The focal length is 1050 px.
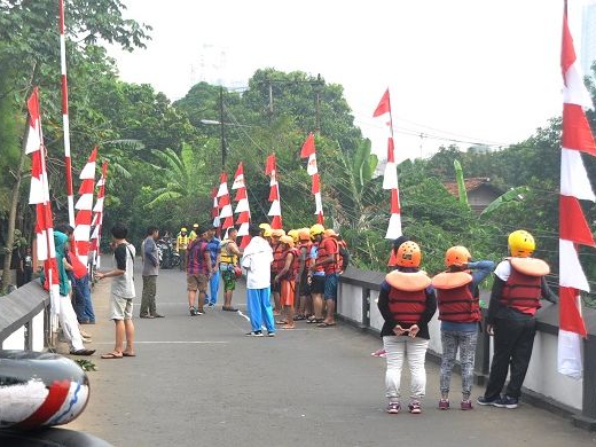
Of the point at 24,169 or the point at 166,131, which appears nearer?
the point at 24,169

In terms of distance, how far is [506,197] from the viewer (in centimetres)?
3323

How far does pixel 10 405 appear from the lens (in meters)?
2.99

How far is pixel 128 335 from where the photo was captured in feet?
46.4

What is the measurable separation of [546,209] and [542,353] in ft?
77.9

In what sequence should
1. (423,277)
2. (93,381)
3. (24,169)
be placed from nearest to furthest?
(423,277) < (93,381) < (24,169)

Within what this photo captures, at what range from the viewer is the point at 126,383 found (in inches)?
469

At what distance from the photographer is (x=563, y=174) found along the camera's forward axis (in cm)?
938

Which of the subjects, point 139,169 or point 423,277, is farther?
point 139,169

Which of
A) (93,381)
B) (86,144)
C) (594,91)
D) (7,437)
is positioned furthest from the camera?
(594,91)

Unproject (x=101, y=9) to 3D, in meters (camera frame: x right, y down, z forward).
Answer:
(-3.76, -4.09, 19.88)

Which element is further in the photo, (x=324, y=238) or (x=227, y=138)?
(x=227, y=138)

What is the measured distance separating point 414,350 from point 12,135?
574 inches

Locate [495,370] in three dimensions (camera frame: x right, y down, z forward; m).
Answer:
(1.90, 1.42, 10.22)

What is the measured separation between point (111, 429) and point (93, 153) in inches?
388

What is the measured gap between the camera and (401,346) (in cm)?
986

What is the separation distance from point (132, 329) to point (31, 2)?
7528mm

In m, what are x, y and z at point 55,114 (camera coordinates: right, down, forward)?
(-5.54, -2.51, 23.71)

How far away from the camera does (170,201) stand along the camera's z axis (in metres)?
53.9

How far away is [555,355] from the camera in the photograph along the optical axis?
10153mm

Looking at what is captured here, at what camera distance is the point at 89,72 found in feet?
75.0

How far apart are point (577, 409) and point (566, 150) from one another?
7.63 ft

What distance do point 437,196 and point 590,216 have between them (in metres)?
4.54
